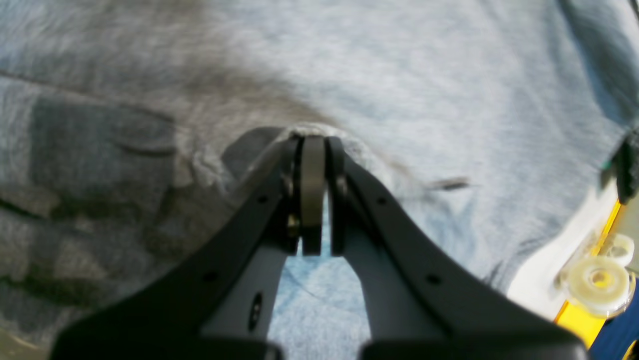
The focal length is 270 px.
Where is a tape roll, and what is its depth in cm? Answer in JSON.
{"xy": [597, 279], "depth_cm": 29.3}
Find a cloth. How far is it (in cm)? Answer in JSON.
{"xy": [476, 89], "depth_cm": 18.5}
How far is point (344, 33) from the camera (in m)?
0.137
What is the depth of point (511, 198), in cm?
21.6
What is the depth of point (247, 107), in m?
0.116
